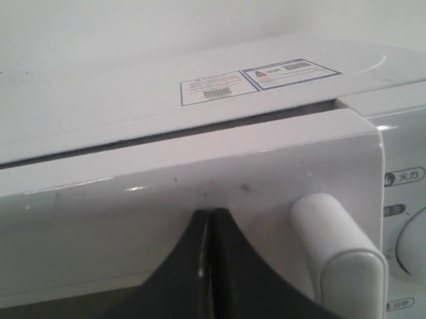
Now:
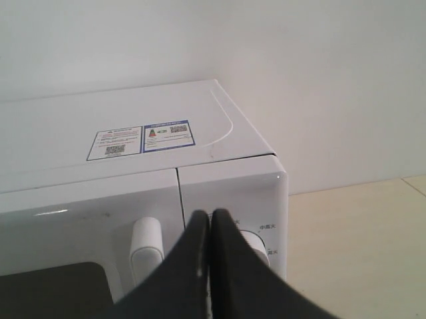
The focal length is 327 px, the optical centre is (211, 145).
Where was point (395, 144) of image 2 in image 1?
out of view
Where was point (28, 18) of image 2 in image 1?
out of view
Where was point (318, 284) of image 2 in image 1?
out of view
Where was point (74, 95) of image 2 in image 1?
[133, 63]
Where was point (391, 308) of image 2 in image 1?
out of view
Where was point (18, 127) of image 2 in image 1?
[77, 90]
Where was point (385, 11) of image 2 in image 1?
out of view
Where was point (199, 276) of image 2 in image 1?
on the gripper
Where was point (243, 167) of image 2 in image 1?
out of view
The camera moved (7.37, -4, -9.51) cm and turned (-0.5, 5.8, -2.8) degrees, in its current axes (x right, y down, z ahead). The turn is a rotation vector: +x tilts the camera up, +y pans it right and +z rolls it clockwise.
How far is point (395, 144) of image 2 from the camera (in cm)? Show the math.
In image 1: out of view, so can't triangulate
Depth by eye ≈ 65.8 cm
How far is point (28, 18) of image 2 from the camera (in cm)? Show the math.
In image 1: out of view, so can't triangulate
Depth by eye ≈ 46.2 cm
